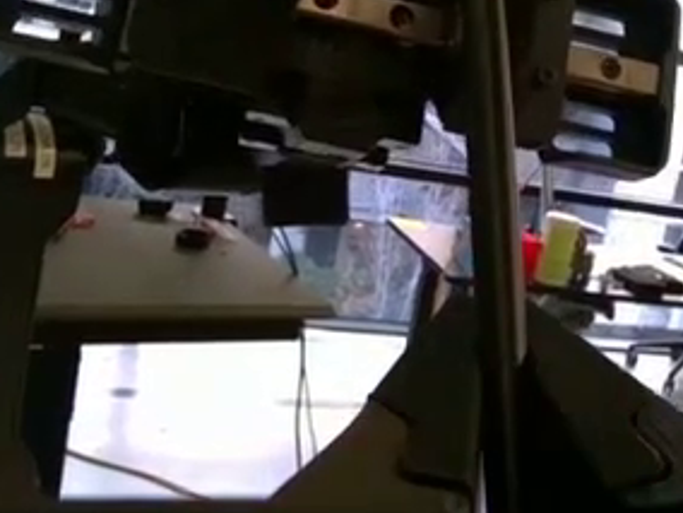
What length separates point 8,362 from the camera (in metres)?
0.587

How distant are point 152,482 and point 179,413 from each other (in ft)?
1.557

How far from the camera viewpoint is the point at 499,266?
95 mm

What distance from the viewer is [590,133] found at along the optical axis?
8.59 inches

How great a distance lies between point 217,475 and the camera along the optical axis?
2.595 metres

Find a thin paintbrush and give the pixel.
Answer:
(482,99)

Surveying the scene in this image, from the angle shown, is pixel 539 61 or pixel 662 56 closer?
pixel 539 61

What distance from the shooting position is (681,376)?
13.117 feet

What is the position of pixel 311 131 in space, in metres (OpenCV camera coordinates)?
(-0.007, -0.033, 0.201)

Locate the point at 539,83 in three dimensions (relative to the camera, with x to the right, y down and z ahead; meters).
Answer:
(0.048, -0.041, 0.180)

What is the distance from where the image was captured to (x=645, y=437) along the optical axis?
0.211 feet

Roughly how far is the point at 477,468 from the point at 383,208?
3.772 meters

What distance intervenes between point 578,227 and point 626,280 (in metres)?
0.330

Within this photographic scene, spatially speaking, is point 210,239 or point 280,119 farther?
point 210,239

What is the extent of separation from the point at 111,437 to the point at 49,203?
2342mm

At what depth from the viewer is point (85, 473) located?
2491mm

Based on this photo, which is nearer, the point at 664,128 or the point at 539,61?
the point at 539,61

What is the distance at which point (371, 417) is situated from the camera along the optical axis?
0.071m
